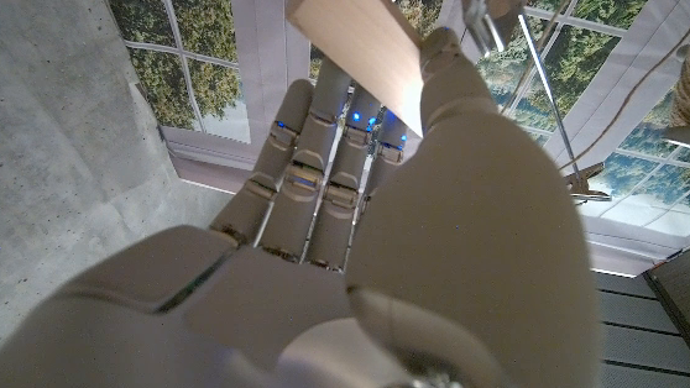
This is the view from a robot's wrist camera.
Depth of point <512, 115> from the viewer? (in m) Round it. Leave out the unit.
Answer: 0.60
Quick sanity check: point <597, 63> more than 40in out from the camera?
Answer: no
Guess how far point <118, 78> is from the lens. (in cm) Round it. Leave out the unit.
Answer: 69
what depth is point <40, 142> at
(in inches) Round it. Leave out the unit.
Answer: 22
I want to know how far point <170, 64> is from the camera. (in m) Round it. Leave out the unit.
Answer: 0.64
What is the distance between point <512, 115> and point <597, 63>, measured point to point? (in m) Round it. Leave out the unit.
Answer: 0.16
